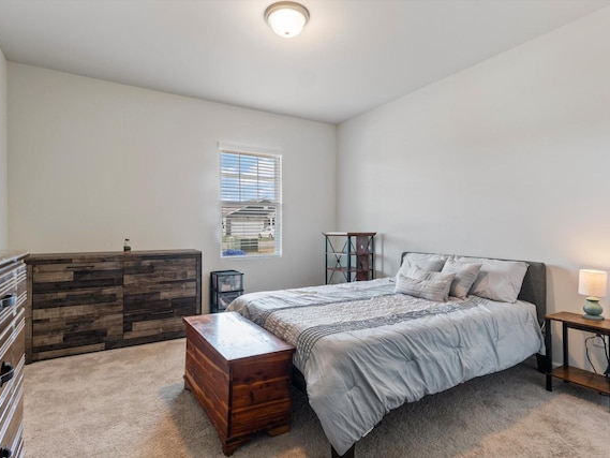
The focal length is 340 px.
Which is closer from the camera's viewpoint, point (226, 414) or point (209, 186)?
point (226, 414)

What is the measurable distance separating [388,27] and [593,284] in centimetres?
251

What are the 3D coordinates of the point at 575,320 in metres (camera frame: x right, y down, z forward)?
(2.00, 0.67, 2.54)

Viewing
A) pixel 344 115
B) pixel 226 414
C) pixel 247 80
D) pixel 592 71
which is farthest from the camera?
pixel 344 115

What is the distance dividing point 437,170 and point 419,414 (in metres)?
2.62

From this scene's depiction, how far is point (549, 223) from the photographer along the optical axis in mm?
2950

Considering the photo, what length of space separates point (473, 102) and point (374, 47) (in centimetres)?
122

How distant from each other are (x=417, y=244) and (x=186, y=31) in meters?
3.24

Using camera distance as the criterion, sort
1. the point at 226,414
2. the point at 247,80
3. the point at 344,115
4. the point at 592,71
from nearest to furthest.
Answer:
the point at 226,414, the point at 592,71, the point at 247,80, the point at 344,115

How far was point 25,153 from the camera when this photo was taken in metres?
3.44

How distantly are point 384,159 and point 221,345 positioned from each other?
342 cm

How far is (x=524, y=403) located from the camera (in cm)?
241

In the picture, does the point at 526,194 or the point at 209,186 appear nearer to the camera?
the point at 526,194

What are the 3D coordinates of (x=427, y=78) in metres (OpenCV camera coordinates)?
(1.35, -1.67, 3.80)

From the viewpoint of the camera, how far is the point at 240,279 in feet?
14.1

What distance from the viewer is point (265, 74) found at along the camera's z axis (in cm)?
365

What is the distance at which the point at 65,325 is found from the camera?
3232 mm

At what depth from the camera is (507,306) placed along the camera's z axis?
2781mm

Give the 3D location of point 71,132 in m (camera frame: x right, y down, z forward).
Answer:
(-2.53, -1.04, 3.65)

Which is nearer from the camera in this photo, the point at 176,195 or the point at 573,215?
the point at 573,215

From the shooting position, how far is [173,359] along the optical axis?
315cm

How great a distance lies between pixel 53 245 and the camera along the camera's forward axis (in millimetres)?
3571

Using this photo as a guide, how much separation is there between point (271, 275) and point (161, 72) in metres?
2.87
